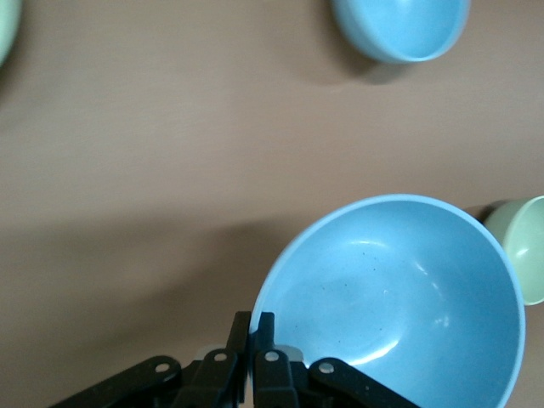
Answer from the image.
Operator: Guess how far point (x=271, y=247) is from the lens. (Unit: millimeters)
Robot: 312
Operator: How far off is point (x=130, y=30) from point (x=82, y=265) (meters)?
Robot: 0.183
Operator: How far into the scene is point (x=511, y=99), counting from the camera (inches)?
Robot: 17.0
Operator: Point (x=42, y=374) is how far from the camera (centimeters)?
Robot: 24.1
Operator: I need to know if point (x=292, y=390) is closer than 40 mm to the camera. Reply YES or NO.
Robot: NO.
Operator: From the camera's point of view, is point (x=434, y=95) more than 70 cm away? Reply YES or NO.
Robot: NO.
